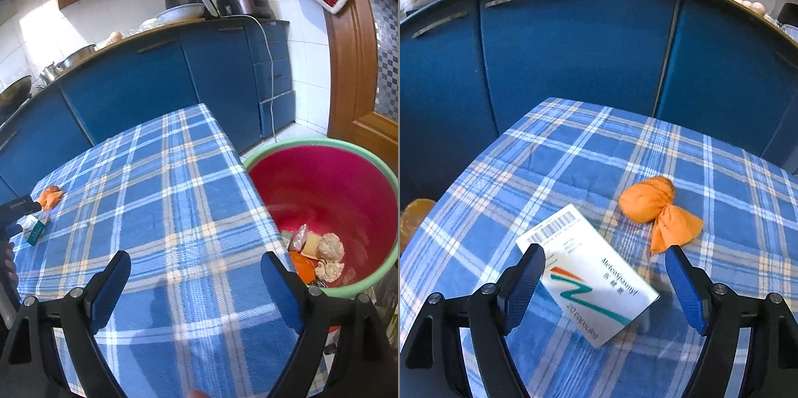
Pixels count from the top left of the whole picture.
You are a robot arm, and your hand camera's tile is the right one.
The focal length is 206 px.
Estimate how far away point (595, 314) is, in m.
0.102
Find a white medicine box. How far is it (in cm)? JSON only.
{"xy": [591, 275], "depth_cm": 11.8}
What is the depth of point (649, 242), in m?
0.157
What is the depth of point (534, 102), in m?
0.395
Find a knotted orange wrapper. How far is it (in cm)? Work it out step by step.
Position in the image: (654, 205)
Opposite edges: (637, 183), (683, 245)
Size in the image = √((683 − 637)² + (245 − 183)²) = 77 px
Real size ≈ 6.0 cm
Depth = focal length × real size / size in the image = 206 × 6.0 / 77 = 16.1 cm
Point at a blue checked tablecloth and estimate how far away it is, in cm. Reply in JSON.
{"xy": [578, 152], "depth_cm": 22.0}
